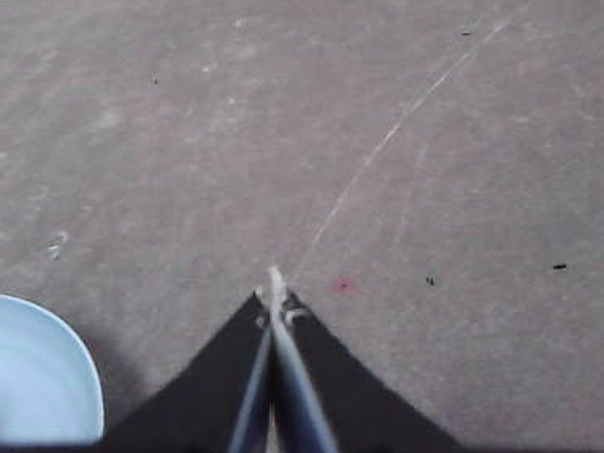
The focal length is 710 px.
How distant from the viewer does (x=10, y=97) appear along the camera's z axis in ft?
1.78

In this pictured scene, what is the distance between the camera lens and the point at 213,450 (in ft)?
0.24

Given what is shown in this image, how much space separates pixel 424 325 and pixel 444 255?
0.138 ft

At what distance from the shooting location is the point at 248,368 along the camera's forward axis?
9.8 centimetres

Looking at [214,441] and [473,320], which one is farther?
[473,320]

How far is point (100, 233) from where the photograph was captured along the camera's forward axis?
1.238ft

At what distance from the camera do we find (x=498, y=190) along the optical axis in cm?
35.3

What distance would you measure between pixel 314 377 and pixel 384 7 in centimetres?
51.1

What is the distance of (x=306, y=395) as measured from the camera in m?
0.09

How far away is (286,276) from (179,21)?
1.200 feet

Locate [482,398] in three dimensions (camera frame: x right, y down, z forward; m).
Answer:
(0.064, 0.061, 0.262)

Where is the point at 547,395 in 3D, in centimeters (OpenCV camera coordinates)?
(8.5, 5.8, 25.9)

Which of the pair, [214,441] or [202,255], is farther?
[202,255]

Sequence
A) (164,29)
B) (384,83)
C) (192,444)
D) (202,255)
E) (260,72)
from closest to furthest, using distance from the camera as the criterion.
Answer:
(192,444) → (202,255) → (384,83) → (260,72) → (164,29)

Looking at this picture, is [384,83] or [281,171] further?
[384,83]

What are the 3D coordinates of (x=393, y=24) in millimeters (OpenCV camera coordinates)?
(70, -153, 534)

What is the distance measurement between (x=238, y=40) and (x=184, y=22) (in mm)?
81

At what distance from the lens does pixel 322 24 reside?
557 millimetres

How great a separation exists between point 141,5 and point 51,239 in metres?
0.36

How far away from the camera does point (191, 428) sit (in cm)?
8.3

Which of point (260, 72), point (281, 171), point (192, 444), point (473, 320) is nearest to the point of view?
point (192, 444)

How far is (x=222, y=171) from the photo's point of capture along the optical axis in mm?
407

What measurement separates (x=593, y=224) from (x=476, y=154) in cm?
7.6
